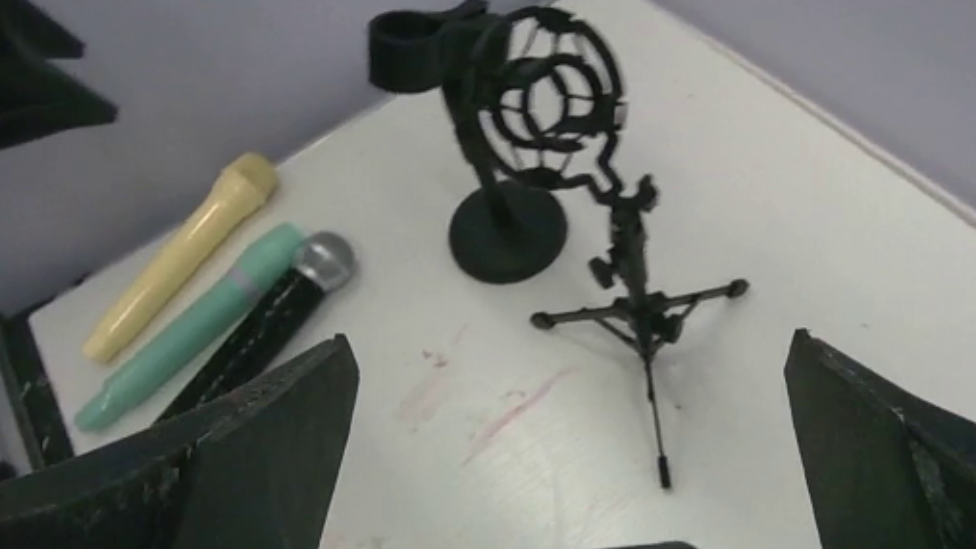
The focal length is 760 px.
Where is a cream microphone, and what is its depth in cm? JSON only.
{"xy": [247, 180], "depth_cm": 72.7}
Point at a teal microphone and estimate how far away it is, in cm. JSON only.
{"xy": [264, 261], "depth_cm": 66.4}
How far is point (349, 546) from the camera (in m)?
0.555
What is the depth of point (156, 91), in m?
0.707
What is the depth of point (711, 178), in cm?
70.5
